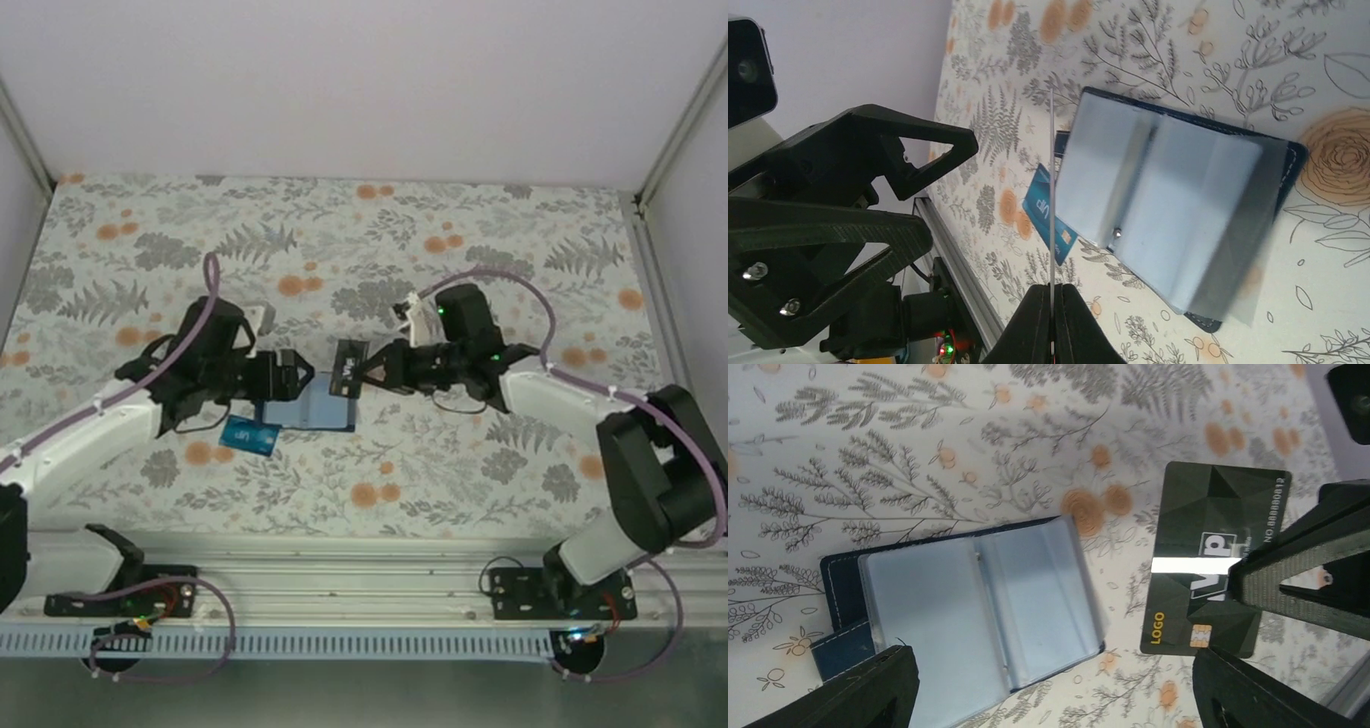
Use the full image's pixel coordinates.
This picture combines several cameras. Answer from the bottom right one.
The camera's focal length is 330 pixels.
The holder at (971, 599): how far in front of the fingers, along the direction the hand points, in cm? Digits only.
8.5
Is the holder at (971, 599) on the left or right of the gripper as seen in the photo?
left
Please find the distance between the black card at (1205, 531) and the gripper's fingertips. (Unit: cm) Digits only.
8.6
